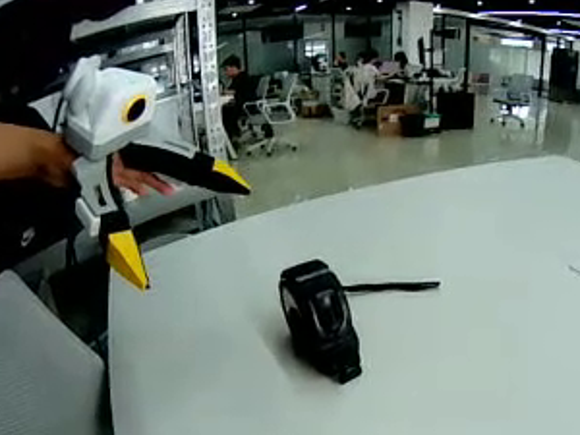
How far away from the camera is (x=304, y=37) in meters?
5.980

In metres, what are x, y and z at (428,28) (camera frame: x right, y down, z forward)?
(1.842, -2.974, 5.545)

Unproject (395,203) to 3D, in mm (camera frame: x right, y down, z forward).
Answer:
(184, -26, 710)

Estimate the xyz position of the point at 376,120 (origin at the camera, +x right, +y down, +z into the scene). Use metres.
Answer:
(1.059, -1.288, 5.218)

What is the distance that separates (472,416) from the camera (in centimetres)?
27.1

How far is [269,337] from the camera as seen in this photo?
0.415 m

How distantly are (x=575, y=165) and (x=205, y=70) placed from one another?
3.343 feet

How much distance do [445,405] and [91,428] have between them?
33.4 centimetres

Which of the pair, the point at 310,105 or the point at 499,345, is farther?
the point at 310,105

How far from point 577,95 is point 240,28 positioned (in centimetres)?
501.0

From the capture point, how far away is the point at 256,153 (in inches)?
184.55

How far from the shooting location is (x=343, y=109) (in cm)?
562.2

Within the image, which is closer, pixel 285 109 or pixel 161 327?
pixel 161 327

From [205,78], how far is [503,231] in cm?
84.7

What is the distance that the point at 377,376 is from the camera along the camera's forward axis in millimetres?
336

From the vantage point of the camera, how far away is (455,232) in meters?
0.578

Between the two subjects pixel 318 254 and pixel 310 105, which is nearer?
pixel 318 254

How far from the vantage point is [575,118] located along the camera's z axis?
4.410m

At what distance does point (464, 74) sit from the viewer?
503.6 centimetres

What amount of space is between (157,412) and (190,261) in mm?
300

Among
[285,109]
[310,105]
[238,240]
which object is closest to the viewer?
[238,240]

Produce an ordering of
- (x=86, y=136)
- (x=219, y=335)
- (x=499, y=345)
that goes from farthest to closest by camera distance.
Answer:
(x=219, y=335) → (x=499, y=345) → (x=86, y=136)

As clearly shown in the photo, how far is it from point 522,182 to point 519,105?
4927 millimetres
